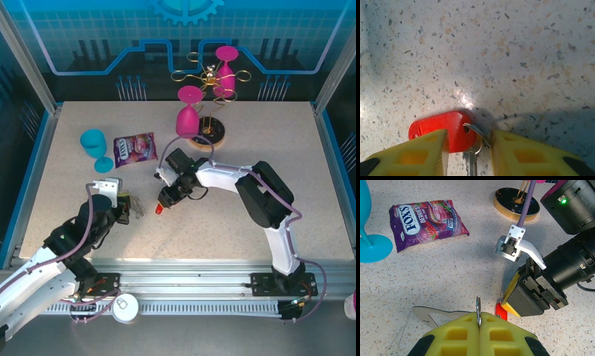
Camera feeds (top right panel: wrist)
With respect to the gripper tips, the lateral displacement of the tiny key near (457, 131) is 0.7cm to the left.
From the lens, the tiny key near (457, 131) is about 9.7cm away.
